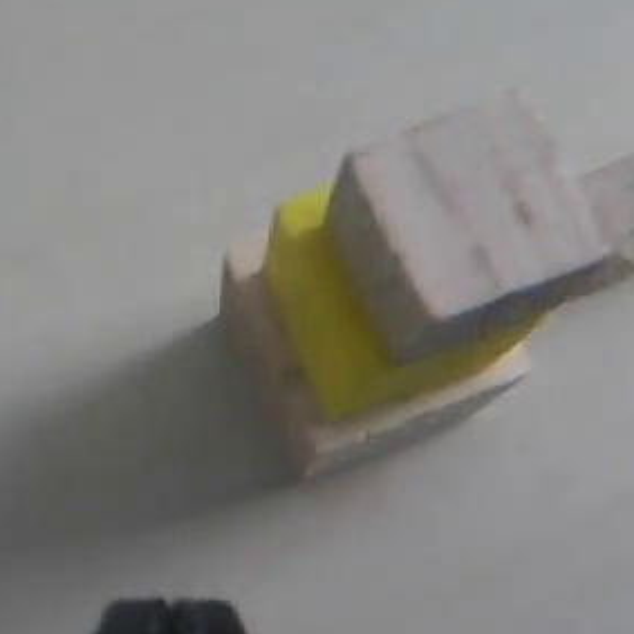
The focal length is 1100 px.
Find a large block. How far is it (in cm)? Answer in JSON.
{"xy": [464, 227], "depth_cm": 26.8}
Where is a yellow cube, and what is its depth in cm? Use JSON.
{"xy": [355, 377], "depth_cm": 31.9}
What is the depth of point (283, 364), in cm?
37.3
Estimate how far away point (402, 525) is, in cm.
43.9
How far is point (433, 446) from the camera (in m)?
0.446
